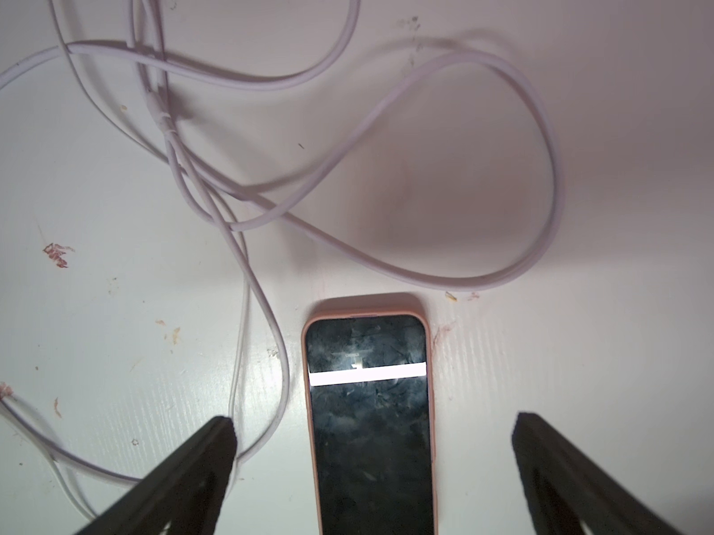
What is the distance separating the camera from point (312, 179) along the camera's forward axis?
17.1 centimetres

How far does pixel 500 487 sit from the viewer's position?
192 mm

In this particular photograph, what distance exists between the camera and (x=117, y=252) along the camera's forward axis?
0.601 feet

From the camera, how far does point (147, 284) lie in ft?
0.606

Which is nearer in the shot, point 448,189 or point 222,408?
point 448,189

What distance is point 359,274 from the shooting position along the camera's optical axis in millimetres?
178

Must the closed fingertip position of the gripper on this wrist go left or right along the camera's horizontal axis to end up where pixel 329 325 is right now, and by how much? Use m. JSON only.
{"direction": "left", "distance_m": 0.021}

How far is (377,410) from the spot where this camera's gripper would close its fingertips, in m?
0.090

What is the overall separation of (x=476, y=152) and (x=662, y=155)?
0.104 metres

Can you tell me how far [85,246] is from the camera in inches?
7.23

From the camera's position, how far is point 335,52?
0.527ft

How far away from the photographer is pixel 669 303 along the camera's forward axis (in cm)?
17.0

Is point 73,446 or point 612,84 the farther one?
point 73,446

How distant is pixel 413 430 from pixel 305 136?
172 millimetres

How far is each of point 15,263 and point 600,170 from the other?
0.344 metres

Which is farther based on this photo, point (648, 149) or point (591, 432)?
point (591, 432)

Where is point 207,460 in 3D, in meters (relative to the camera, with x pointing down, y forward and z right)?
(0.049, 0.085, -0.041)

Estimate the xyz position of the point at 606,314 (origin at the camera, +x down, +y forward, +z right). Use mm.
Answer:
(26, 172, 149)

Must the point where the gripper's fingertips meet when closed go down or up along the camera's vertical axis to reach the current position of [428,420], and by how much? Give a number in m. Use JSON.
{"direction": "down", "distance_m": 0.036}

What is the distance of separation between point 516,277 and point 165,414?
0.230 metres

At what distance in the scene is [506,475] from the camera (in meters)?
0.191

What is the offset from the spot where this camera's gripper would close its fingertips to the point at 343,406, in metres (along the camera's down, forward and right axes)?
(0.027, 0.085, -0.013)

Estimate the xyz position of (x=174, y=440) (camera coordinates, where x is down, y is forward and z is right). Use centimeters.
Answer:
(10.3, 19.8, -11.6)

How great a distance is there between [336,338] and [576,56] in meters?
0.195

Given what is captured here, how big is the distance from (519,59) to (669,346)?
0.181 metres
